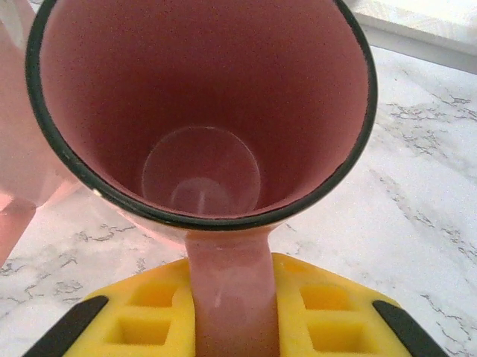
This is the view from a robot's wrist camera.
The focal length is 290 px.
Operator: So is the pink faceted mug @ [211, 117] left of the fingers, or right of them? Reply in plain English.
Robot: From what I can see, left.
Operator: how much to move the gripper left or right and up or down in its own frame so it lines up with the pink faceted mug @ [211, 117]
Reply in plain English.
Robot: Move 1.6 centimeters left and 2.6 centimeters up.
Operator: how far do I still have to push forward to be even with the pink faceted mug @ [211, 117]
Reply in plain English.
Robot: 7.6 centimeters along the approach axis.
